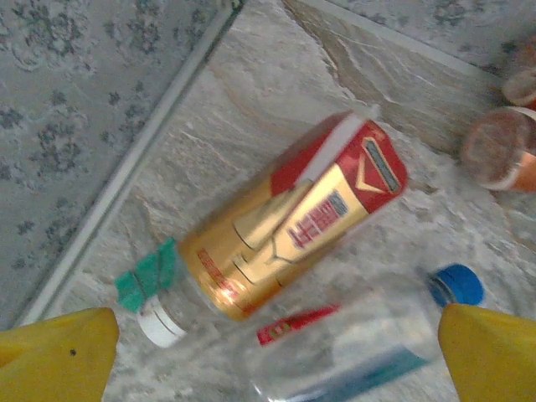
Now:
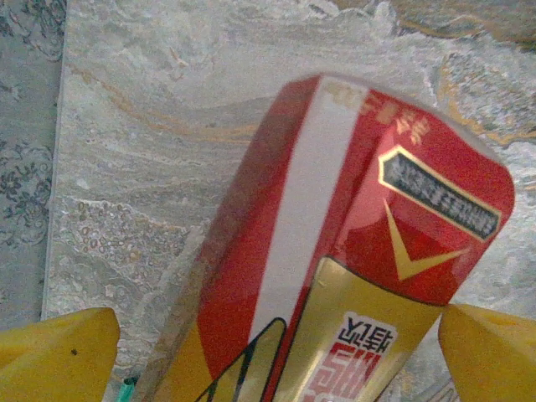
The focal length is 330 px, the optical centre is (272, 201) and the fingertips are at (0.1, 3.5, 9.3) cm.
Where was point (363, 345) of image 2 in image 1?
[335, 209]
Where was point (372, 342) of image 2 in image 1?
[339, 210]
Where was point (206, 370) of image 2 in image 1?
[269, 193]
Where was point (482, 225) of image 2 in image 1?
[392, 186]
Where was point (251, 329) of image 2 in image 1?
[295, 180]
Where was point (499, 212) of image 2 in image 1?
[400, 184]
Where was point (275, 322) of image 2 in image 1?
[307, 180]
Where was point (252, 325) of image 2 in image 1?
[296, 179]
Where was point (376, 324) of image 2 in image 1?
[343, 201]
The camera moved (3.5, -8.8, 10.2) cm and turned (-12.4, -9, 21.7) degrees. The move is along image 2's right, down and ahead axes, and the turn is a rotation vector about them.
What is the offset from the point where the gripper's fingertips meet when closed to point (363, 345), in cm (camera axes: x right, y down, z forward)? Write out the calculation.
Same point in image 1: (335, 209)
Lens distortion: small
With the camera's turn undone = (335, 209) rotated by (12.4, 9, -21.7) degrees = (377, 101)
Disparity in y = 101 − 345 = -244 px
Pixels from centre = 101 − 201 = -100 px
Depth = (focal length × move down − pixels from centre × move ahead) / disparity = (330 × (-8.8) − (-100) × 10.2) / (-244) = (-2904 − (-1020)) / (-244) = -1884 / (-244) = 7.7 cm
Right of the camera = (x − centre x) × depth / focal length = (363 − 272) × 7.7 / 330 = 2.1 cm
Down from the camera = (y − centre y) × depth / focal length = (345 − 201) × 7.7 / 330 = 3.4 cm
From the fingertips = (right, down, depth) − fingertips = (2.1, 3.4, 7.7) − (0.1, 3.5, 9.3) = (2.0, -0.1, -1.6) cm
Between the fingers? maybe
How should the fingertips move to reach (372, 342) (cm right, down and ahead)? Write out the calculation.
Same point in image 1: (339, 210)
Lens distortion: small
With the camera's turn undone = (339, 210) rotated by (12.4, 9, -21.7) degrees = (381, 100)
Disparity in y = 100 − 342 = -242 px
Pixels from centre = 100 − 201 = -101 px
Depth = (focal length × move down − pixels from centre × move ahead) / disparity = (330 × (-8.8) − (-101) × 10.2) / (-242) = (-2904 − (-1030.2)) / (-242) = -1873.8 / (-242) = 7.7 cm
Right of the camera = (x − centre x) × depth / focal length = (372 − 272) × 7.7 / 330 = 2.3 cm
Down from the camera = (y − centre y) × depth / focal length = (342 − 201) × 7.7 / 330 = 3.3 cm
From the fingertips = (right, down, depth) − fingertips = (2.3, 3.3, 7.7) − (0.1, 3.5, 9.3) = (2.2, -0.2, -1.6) cm
Between the fingers? maybe
